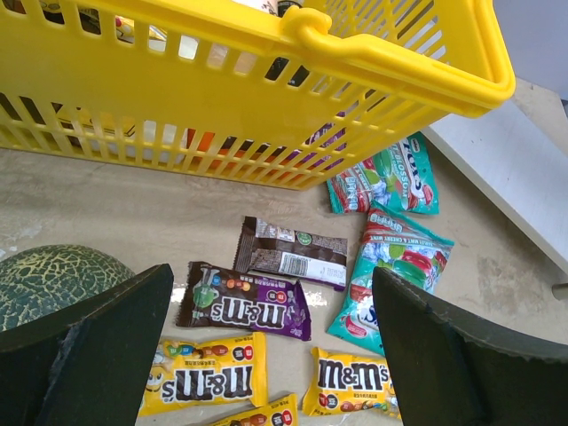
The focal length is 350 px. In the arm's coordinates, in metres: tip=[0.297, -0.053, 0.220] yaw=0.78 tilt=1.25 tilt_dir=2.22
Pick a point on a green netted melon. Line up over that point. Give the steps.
Green netted melon: at (53, 280)
Where the gripper would land: (199, 317)
Error right in the image ~ -0.098 m
Error up in the image ~ 0.007 m
Image right, in the arm's axes = (cos(yaw), sin(yaw)) = (cos(0.78), sin(0.78)) = (0.711, 0.703)
Image up, in the arm's axes = (-sin(yaw), cos(yaw)) = (-0.703, 0.711)
Move = error right * image right + error up * image up = -0.098 * (0.711, 0.703) + 0.007 * (-0.703, 0.711) = (-0.075, -0.064) m
Goal = tip + move = (0.297, -0.053) + (-0.075, -0.064) = (0.222, -0.117) m
Length of the move = sqrt((-0.075)**2 + (-0.064)**2) = 0.099 m
Lined up already (within 0.02 m)? 0.099 >= 0.02, so no
